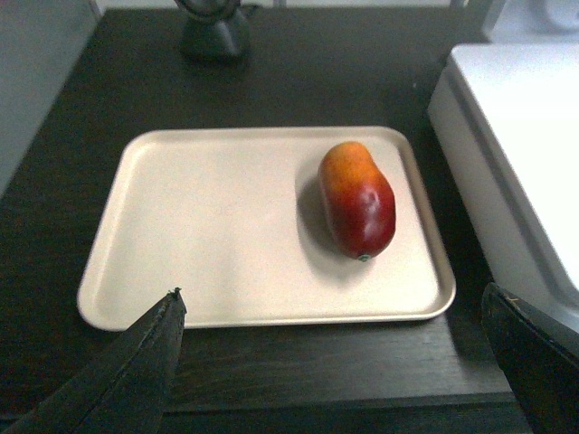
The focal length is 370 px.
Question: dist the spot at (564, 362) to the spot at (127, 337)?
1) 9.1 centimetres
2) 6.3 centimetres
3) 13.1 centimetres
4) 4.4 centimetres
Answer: 1

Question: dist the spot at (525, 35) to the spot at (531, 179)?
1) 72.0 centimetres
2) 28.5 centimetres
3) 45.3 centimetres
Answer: 2

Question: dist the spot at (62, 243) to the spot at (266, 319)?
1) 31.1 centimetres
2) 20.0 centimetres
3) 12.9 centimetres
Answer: 2

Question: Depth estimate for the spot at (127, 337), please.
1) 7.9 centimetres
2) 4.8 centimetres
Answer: 1

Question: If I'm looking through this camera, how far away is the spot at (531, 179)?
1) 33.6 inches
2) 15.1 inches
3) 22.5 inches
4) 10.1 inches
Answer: 4

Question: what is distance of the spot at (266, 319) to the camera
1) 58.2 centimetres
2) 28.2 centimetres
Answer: 2

